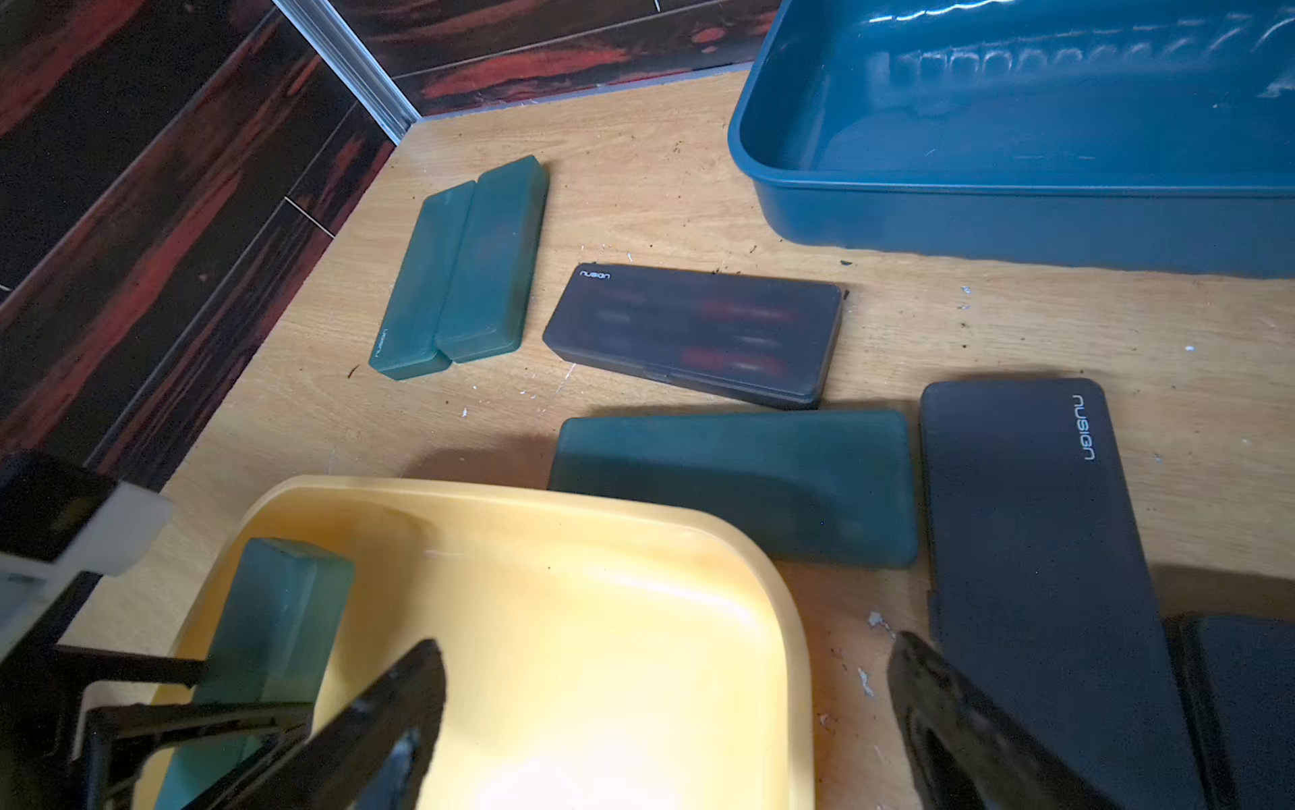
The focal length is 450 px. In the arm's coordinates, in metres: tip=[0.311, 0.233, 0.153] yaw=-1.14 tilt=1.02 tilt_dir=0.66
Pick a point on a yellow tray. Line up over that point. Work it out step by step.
Yellow tray: pixel (614, 622)
Spot straight below the gripper: (775, 673)
Offset right in the picture ≈ -0.083 m
Offset up in the picture ≈ 0.022 m
Picture right, in the arm's axes = (cos(yaw), sin(yaw)) = (cos(-1.14), sin(-1.14)) = (0.418, -0.909)
Picture up, in the arm's axes = (-sin(yaw), cos(yaw)) = (0.909, 0.418)
Move = offset right · picture right + offset up · picture up = -0.083 · (0.418, -0.909) + 0.022 · (0.909, 0.418) = (-0.015, 0.085) m
New position = tip + move = (0.311, 0.233) + (-0.015, 0.085) = (0.296, 0.318) m
Distance to move = √((-0.015)² + 0.085²) = 0.086 m
Lined up already (within 0.02 m)? 0.086 ≥ 0.02, so no
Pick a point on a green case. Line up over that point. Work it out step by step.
Green case: pixel (483, 316)
Spot straight below the gripper: (775, 673)
Offset right in the picture ≈ -0.197 m
Offset up in the picture ≈ 0.232 m
Picture right, in the arm's axes = (cos(yaw), sin(yaw)) = (cos(-1.14), sin(-1.14)) = (0.418, -0.909)
Picture up, in the arm's axes = (-sin(yaw), cos(yaw)) = (0.909, 0.418)
Move = offset right · picture right + offset up · picture up = -0.197 · (0.418, -0.909) + 0.232 · (0.909, 0.418) = (0.129, 0.276) m
New position = tip + move = (0.311, 0.233) + (0.129, 0.276) = (0.440, 0.509) m
Distance to move = √(0.129² + 0.276²) = 0.305 m
Lined up already (within 0.02 m)? 0.305 ≥ 0.02, so no
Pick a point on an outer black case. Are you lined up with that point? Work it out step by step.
Outer black case: pixel (1045, 614)
Spot straight below the gripper: (775, 673)
Offset right in the picture ≈ 0.105 m
Offset up in the picture ≈ 0.018 m
Picture right, in the arm's axes = (cos(yaw), sin(yaw)) = (cos(-1.14), sin(-1.14)) = (0.418, -0.909)
Picture up, in the arm's axes = (-sin(yaw), cos(yaw)) = (0.909, 0.418)
Move = offset right · picture right + offset up · picture up = 0.105 · (0.418, -0.909) + 0.018 · (0.909, 0.418) = (0.060, -0.088) m
New position = tip + move = (0.311, 0.233) + (0.060, -0.088) = (0.371, 0.145) m
Distance to move = √(0.060² + (-0.088)²) = 0.107 m
Lined up (within 0.02 m)? 0.107 ≥ 0.02, so no
